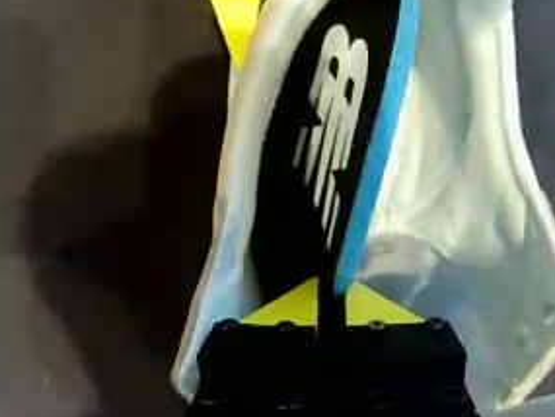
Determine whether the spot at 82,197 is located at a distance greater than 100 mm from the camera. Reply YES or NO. YES.
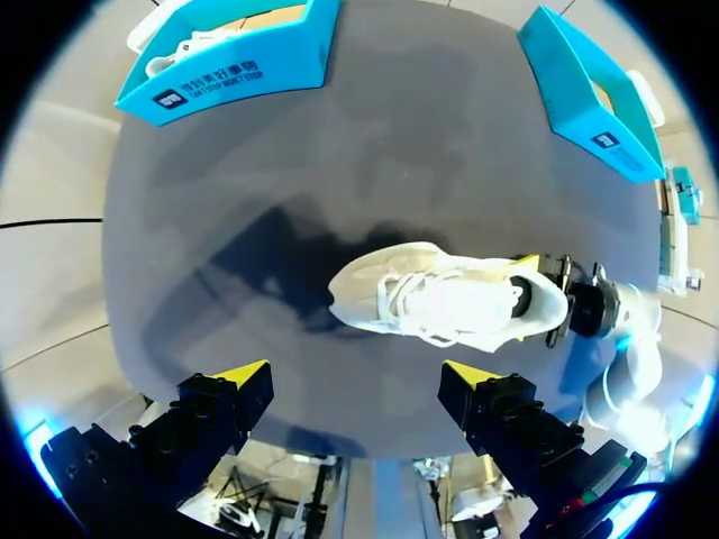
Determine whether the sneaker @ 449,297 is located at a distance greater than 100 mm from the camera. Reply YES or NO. YES.
